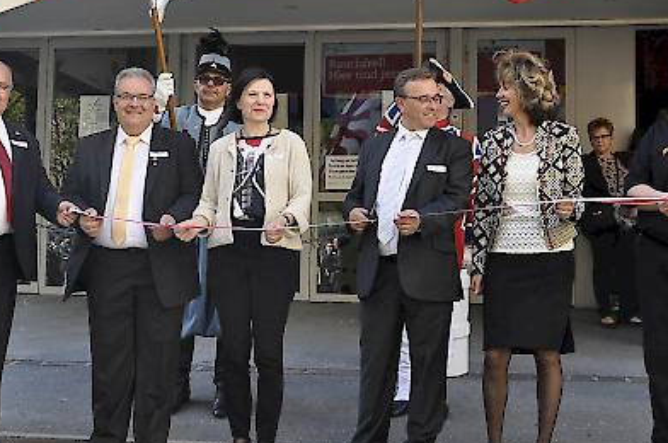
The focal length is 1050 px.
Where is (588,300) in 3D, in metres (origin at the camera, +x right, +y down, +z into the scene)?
(2.73, 0.85, 11.31)

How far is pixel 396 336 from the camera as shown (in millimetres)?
5198

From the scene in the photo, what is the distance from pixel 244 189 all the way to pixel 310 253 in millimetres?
6564

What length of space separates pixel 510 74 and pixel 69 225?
7.64 feet

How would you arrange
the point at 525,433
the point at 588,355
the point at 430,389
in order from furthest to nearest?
the point at 588,355, the point at 525,433, the point at 430,389

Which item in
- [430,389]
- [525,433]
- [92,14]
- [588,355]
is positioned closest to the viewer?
[430,389]

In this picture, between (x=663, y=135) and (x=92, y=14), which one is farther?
(x=92, y=14)

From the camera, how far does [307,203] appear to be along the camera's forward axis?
5.26 m

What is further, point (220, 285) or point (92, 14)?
point (92, 14)

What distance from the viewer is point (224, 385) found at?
19.6ft

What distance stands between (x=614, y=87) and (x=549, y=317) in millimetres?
6888

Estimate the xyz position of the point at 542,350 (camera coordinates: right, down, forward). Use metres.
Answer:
(1.00, 0.62, 5.04)

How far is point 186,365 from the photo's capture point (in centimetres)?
668

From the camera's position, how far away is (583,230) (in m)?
5.22

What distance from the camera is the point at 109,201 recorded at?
5362mm

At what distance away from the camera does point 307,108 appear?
11860 mm

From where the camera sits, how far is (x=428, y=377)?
16.7 feet

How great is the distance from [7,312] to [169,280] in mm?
923

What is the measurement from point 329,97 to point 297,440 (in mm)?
6511

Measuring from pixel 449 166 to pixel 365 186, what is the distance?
1.45ft

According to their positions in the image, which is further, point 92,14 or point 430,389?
point 92,14

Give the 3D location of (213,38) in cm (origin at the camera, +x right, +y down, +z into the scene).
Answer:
(-75, -114, 653)

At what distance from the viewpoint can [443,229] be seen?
16.5ft
